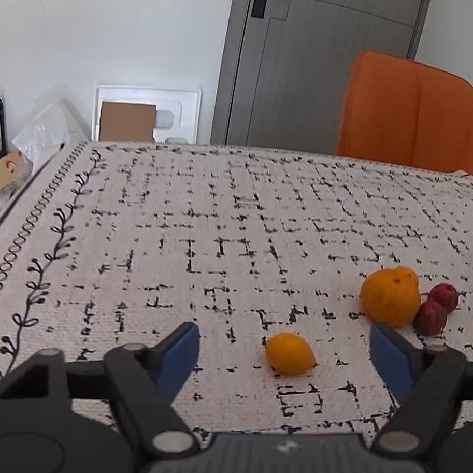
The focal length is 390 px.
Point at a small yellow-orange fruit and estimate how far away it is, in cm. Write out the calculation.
Position in the image: (290, 353)
Opposite edges: (266, 359), (311, 348)
Apparent size = sqrt((311 - 266)**2 + (359 - 348)**2) = 46 px
True size ~ 2.6 cm
Distance from the camera = focal length * true size / apparent size = 390 * 2.6 / 46 = 22.0 cm
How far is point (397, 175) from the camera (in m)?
0.527
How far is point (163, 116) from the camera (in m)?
1.554
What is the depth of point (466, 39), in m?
1.306
